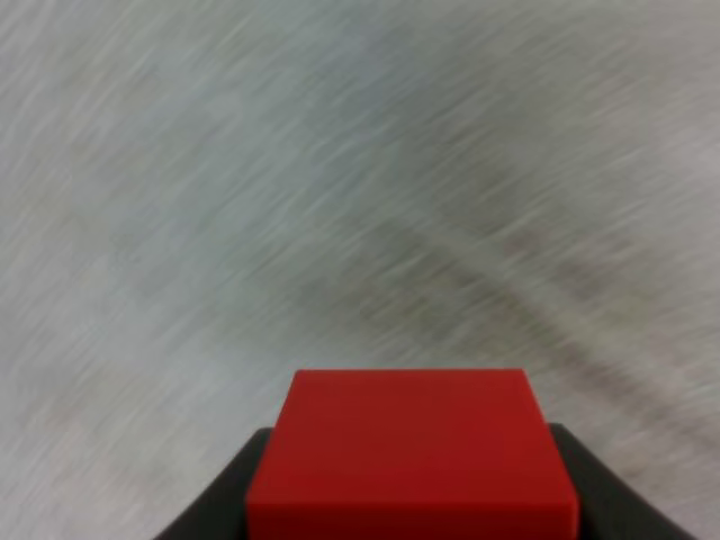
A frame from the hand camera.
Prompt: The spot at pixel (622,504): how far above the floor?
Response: Its height is 0.204 m.

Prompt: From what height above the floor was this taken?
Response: It's 0.286 m up.

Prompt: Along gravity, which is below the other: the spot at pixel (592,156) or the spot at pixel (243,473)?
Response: The spot at pixel (592,156) is lower.

